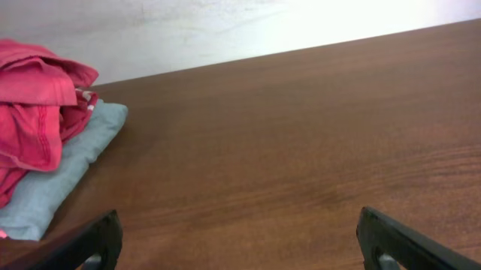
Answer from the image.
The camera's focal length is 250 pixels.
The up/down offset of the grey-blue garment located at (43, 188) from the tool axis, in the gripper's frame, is 104 millimeters down.
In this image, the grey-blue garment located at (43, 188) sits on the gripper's left.
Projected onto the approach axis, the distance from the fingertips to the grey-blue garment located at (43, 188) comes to 150 millimeters.
